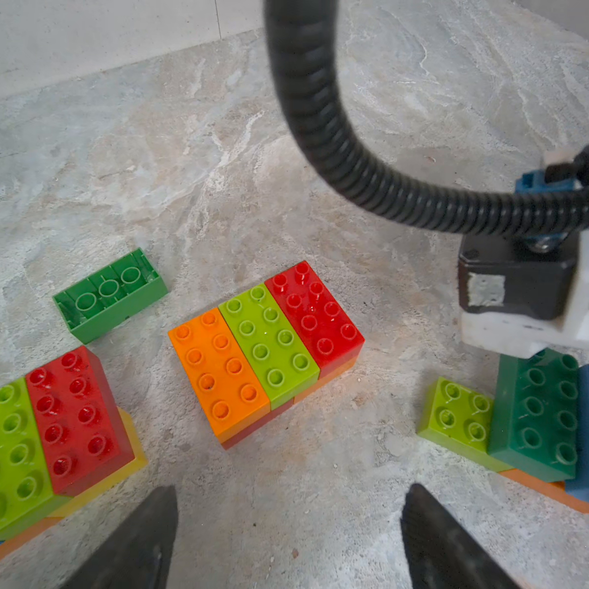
Operator: Is the green brick at <124, 287> narrow enough to fit in a gripper that opens to 10 mm?
Robot: No.
Operator: camera fixed. does the green brick at <124, 287> move left or right to get centred horizontally?
Robot: Right.
